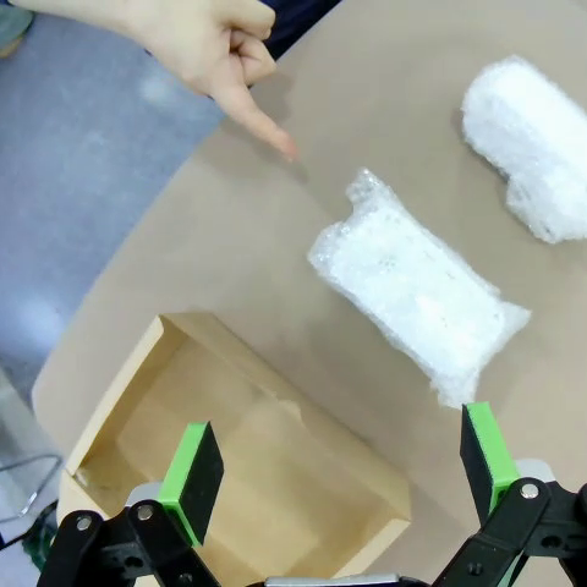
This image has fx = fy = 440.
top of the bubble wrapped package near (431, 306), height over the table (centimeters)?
5.7
